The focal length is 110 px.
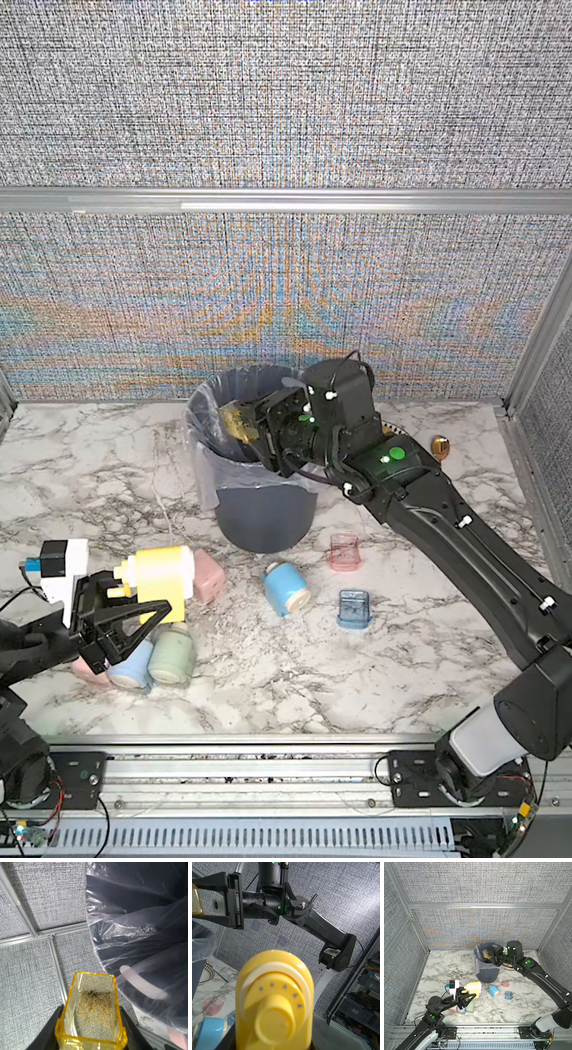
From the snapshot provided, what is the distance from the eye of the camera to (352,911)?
69.0 cm

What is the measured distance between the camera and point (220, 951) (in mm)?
794

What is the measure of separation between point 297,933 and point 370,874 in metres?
0.48

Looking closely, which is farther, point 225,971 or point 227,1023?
point 225,971

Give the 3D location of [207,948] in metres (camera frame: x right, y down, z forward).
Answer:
(-0.188, -0.016, 0.225)

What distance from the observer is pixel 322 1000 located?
0.77 meters

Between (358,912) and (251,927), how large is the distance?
26.80 inches

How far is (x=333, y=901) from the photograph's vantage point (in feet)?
2.27

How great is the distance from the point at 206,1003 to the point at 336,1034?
709 mm

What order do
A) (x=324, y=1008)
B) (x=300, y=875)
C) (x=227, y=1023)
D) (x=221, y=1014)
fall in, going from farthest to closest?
1. (x=324, y=1008)
2. (x=300, y=875)
3. (x=221, y=1014)
4. (x=227, y=1023)

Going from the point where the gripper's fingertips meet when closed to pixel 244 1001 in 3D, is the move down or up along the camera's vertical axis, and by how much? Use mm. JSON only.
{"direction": "up", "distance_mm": 28}

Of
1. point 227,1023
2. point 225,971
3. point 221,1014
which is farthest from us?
point 225,971

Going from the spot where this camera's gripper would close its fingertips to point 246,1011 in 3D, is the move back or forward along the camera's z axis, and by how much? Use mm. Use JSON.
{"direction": "back", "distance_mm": 38}

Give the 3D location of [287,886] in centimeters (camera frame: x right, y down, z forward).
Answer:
(0.1, -15.4, 25.3)

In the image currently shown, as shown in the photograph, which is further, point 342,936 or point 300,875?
point 300,875

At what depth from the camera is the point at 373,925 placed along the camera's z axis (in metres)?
0.69

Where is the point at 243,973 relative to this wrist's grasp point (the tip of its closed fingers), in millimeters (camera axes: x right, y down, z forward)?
(-13, -42, -31)

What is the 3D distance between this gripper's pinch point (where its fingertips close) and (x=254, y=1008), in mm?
45

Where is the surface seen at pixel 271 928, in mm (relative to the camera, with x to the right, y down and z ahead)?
(-110, -183, 749)

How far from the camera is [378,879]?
0.66 m

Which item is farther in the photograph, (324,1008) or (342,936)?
(324,1008)

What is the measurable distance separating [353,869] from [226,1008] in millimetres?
952

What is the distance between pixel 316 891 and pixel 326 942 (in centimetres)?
45.0

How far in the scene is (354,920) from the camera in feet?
2.28

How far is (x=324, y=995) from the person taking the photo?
0.76 meters

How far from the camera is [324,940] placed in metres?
0.38

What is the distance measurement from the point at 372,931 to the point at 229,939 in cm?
94.9
